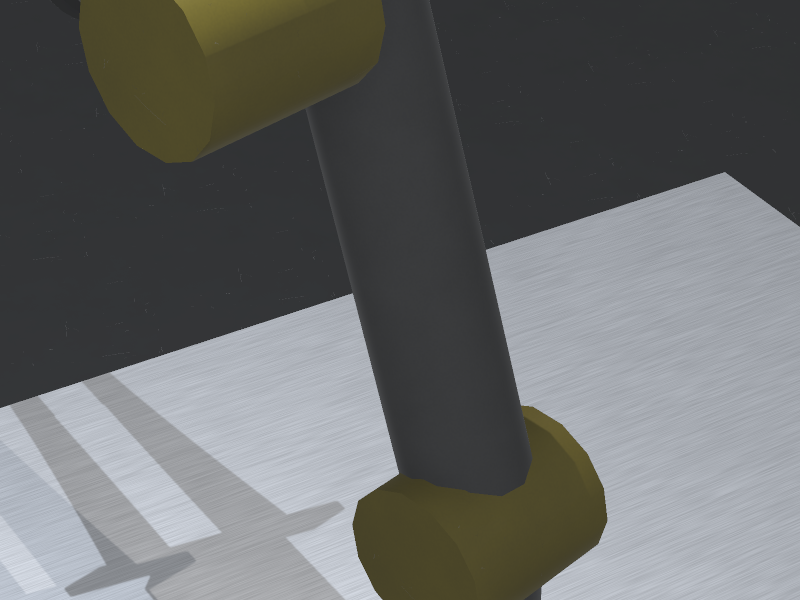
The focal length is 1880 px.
Which has the lower depth value, the point at [392, 581] or the point at [553, 594]?
Answer: The point at [392, 581].
I'd like the distance from the camera to the point at [574, 509]. Give it in m. Round it.
Answer: 0.67 m.
Estimate the true distance between the point at [553, 594] and the point at [205, 98]. Give it in m. Round it.
Answer: 0.40 m.
